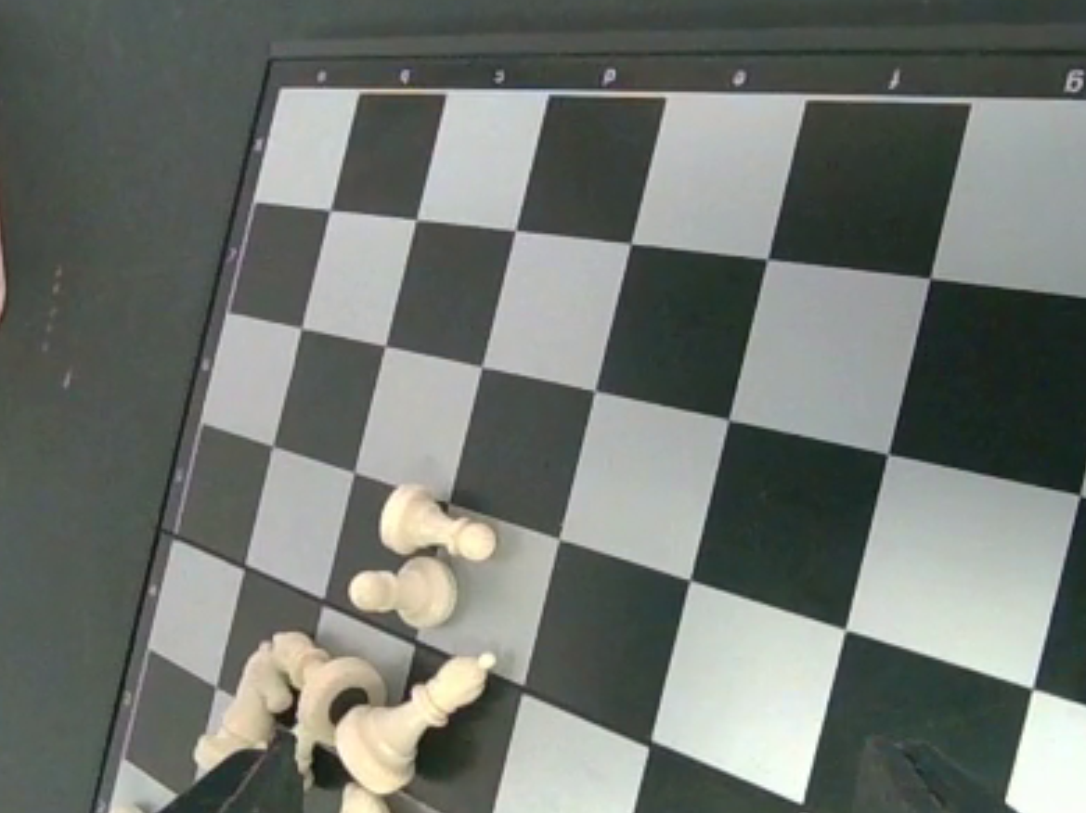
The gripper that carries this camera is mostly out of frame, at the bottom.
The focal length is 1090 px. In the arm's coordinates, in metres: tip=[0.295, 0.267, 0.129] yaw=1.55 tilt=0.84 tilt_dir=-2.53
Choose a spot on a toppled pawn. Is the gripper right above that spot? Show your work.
Toppled pawn: pixel (413, 522)
Spot straight below the gripper: (926, 728)
Offset right in the picture ≈ -0.102 m
Offset up in the picture ≈ 0.040 m
Picture right, in the arm's axes = (cos(yaw), sin(yaw)) = (cos(1.55), sin(1.55)) = (0.021, 1.000)
Picture up, in the arm's axes = (-sin(yaw), cos(yaw)) = (-1.000, 0.021)
Move = offset right * picture right + offset up * picture up = -0.102 * (0.021, 1.000) + 0.040 * (-1.000, 0.021) = (-0.042, -0.101) m
Target = tip + move = (0.295, 0.267) + (-0.042, -0.101) = (0.253, 0.166) m
Length of the move = sqrt((-0.042)^2 + (-0.101)^2) = 0.109 m
Lined up (within 0.02 m)? 0.109 >= 0.02, so no
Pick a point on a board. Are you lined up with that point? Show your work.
Board: pixel (970, 407)
Spot straight below the gripper: (926, 728)
Offset right in the picture ≈ 0.012 m
Offset up in the picture ≈ 0.053 m
Picture right, in the arm's axes = (cos(yaw), sin(yaw)) = (cos(1.55), sin(1.55)) = (0.021, 1.000)
Picture up, in the arm's axes = (-sin(yaw), cos(yaw)) = (-1.000, 0.021)
Move = offset right * picture right + offset up * picture up = 0.012 * (0.021, 1.000) + 0.053 * (-1.000, 0.021) = (-0.053, 0.013) m
Target = tip + move = (0.295, 0.267) + (-0.053, 0.013) = (0.242, 0.280) m
Length of the move = sqrt((-0.053)^2 + 0.013^2) = 0.055 m
Lined up (within 0.02 m)? 0.055 >= 0.02, so no
